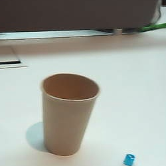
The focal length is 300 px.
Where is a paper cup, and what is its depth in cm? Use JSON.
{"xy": [67, 114], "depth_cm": 36.2}
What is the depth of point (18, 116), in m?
0.47
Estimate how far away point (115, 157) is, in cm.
41.5
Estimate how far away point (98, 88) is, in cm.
38.3
